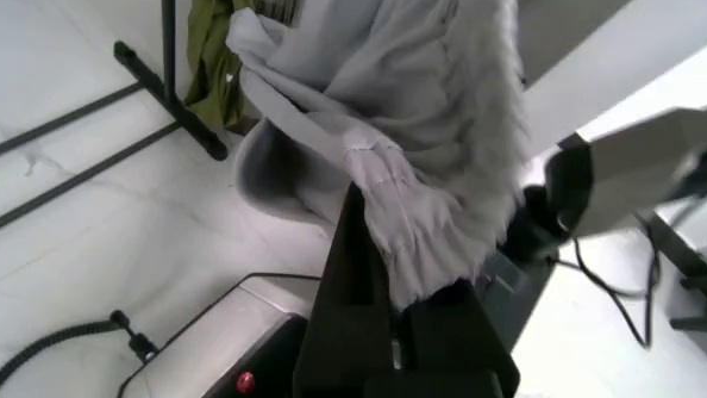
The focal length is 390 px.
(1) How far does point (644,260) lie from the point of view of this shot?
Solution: 1602 millimetres.
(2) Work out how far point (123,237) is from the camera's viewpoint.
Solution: 830 millimetres.
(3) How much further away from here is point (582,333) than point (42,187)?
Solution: 528 millimetres.
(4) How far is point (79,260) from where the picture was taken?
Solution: 783 millimetres.
